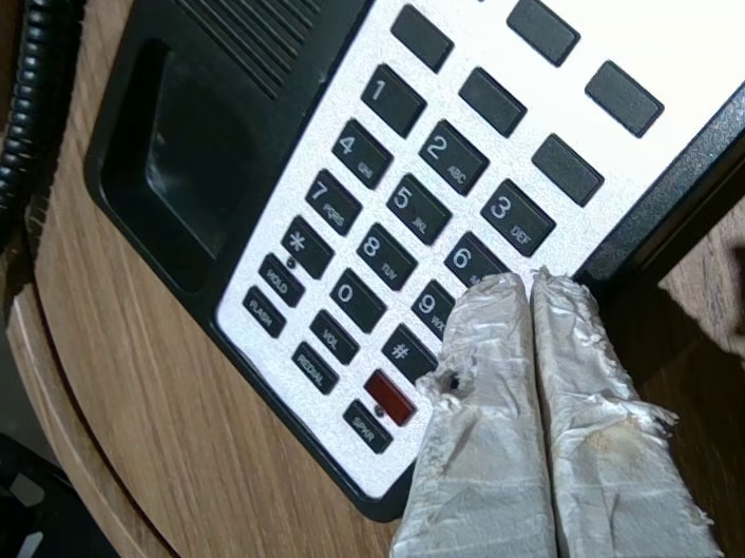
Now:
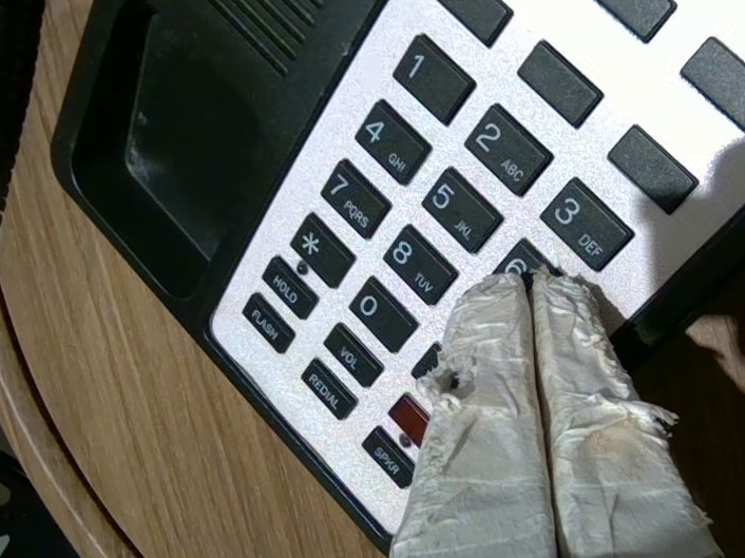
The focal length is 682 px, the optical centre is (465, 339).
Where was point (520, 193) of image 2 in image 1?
[464, 193]
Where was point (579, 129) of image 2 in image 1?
[509, 138]
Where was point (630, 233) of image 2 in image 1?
[552, 224]
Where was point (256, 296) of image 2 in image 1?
[254, 289]
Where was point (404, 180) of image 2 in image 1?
[372, 185]
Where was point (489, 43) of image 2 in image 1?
[435, 70]
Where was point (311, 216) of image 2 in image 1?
[298, 218]
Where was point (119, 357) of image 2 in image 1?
[141, 352]
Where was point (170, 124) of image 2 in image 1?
[183, 144]
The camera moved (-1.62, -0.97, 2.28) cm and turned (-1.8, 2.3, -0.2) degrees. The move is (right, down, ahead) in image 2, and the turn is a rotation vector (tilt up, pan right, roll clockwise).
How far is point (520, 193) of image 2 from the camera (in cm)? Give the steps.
In image 1: (464, 193)
Lens distortion: small
With the camera's turn undone = (464, 193) rotated by (1.8, -2.3, 0.2) degrees = (437, 170)
Shift in x = 437 - 520 = -83 px
Pixels from centre = 437 - 465 = -28 px
Depth = (focal length × move right - pixels from centre × move ahead) / shift = (682 × (-1.62) - (-28) × 2.28) / (-83) = (-1104.84 - (-63.84)) / (-83) = -1041 / (-83) = 12.5 cm
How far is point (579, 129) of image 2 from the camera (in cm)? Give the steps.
In image 1: (509, 138)
Lens distortion: small
With the camera's turn undone = (509, 138) rotated by (1.8, -2.3, 0.2) degrees = (483, 115)
Shift in x = 483 - 579 = -96 px
Pixels from centre = 483 - 465 = 18 px
Depth = (focal length × move right - pixels from centre × move ahead) / shift = (682 × (-1.62) - 18 × 2.28) / (-96) = (-1104.84 - 41.04) / (-96) = -1145.88 / (-96) = 11.9 cm
